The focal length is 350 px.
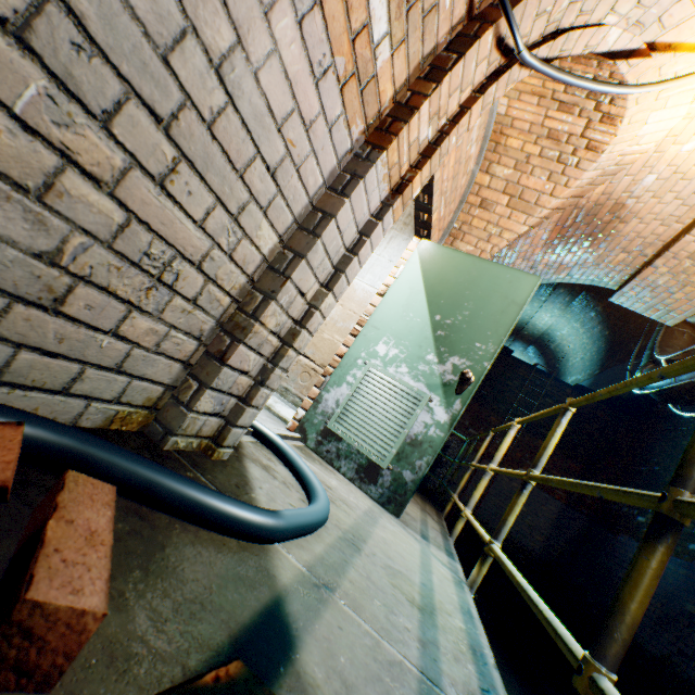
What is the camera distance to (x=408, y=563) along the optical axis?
5.52ft

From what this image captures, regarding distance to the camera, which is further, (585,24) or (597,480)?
(597,480)

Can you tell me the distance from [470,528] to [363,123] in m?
9.10

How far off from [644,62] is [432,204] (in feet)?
4.59

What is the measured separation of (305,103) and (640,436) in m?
9.78

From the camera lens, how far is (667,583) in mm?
4988

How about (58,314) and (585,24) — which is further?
(585,24)

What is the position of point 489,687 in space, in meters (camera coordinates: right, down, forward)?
(0.43, 1.02, 1.04)

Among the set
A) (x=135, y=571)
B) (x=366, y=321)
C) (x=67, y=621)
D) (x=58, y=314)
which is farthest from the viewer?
(x=366, y=321)

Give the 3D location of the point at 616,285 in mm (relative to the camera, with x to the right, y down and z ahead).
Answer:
(3683, -856, 4762)

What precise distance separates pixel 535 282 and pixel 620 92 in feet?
4.01

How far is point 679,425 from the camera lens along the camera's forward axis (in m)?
6.73

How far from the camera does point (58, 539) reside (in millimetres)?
475

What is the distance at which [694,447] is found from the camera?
90cm

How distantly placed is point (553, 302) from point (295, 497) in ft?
52.2

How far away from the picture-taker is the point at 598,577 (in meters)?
6.43

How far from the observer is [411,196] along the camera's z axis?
5.25 ft

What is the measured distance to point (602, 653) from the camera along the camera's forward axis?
81 cm

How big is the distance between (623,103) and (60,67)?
3149mm

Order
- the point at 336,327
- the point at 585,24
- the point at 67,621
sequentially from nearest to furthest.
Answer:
the point at 67,621 < the point at 585,24 < the point at 336,327

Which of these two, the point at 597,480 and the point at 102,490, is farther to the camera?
the point at 597,480

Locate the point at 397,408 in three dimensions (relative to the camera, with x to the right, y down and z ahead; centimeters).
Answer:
(39, 48, 269)

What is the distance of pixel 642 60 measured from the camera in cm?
204
